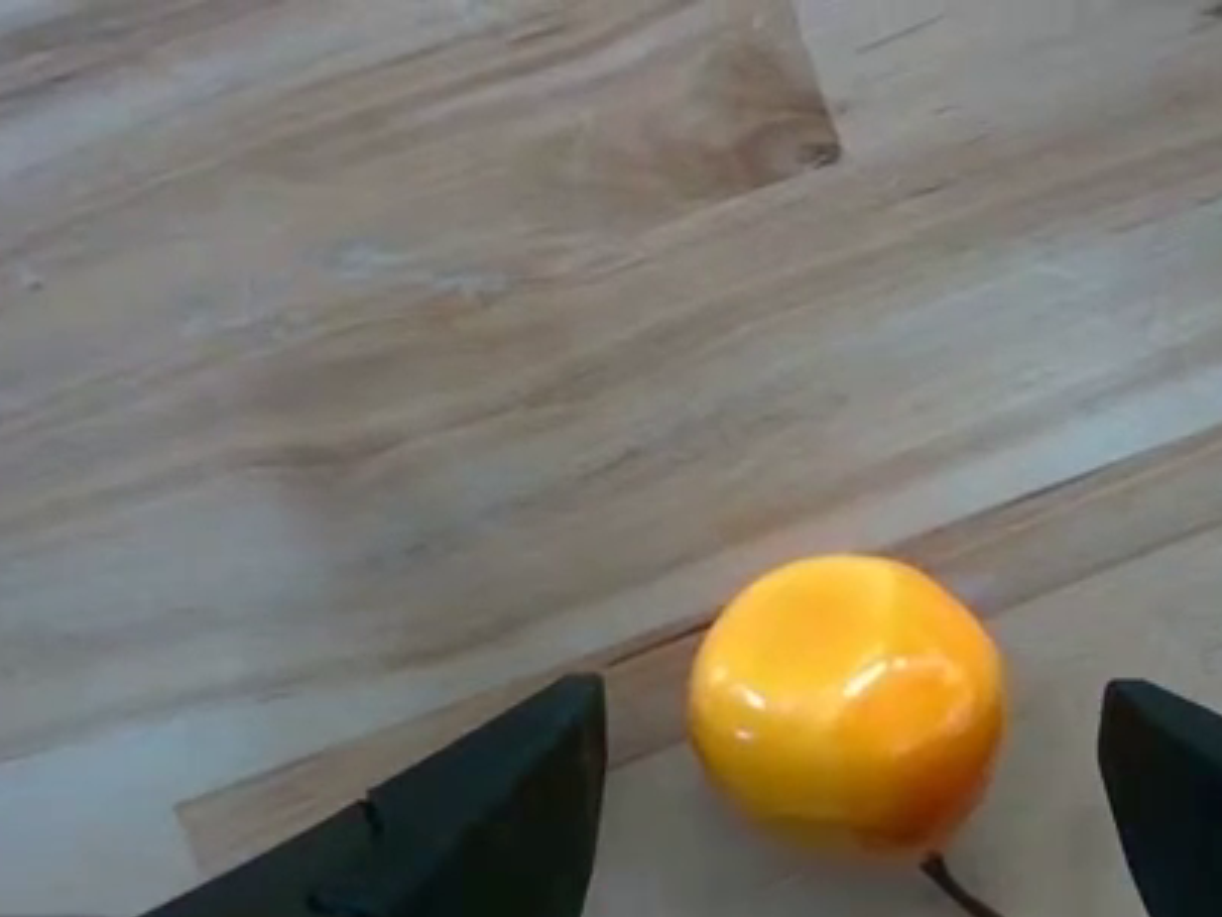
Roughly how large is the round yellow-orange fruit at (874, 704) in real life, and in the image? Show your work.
True size: about 3.0 cm
Opposite edges: (694, 676), (1002, 725)
Apparent size = sqrt((1002 - 694)^2 + (725 - 676)^2) = 312 px
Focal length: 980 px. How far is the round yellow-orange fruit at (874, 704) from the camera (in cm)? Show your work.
Depth = focal length * true size / apparent size = 980 * 3.0 / 312 = 9.4 cm
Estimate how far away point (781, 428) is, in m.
0.116
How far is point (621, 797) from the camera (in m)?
0.117
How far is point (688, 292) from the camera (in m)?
0.114
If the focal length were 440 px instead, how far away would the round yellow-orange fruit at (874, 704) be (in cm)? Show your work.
Depth = focal length * true size / apparent size = 440 * 3.0 / 312 = 4.2 cm
